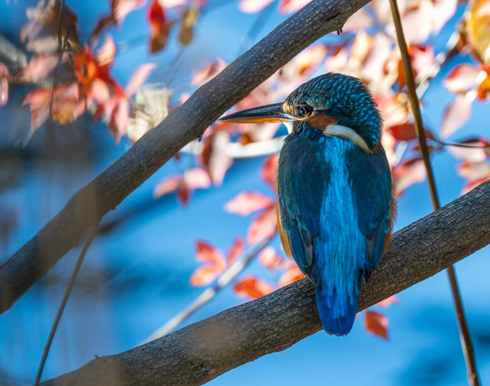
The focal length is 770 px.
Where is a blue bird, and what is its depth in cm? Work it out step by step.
Position in the image: (331, 190)
Opposite edges: (320, 77), (346, 333)
Apparent span = √((346 − 320)² + (333 − 77)²) = 257 px
True span ≈ 13.2 cm
Depth = focal length × true span / apparent span = 770 × 13.2 / 257 = 39.5 cm
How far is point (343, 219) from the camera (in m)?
0.380
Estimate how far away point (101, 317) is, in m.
0.252
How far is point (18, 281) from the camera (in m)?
0.340
